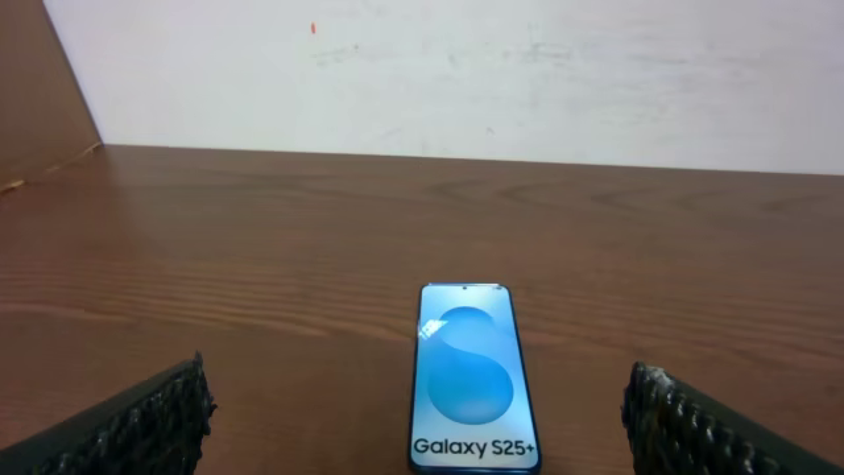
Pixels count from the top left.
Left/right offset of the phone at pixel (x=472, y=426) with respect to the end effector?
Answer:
1.1 inches right
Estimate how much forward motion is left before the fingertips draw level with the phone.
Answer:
4.2 inches
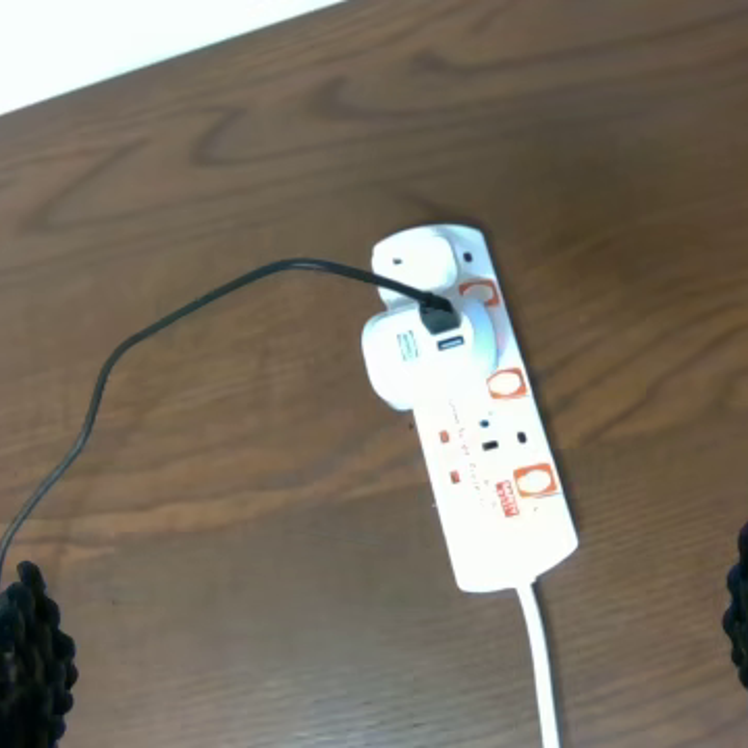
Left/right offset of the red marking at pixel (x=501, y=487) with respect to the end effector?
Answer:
2.5 inches right
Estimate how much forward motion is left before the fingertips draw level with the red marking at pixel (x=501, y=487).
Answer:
8.7 inches
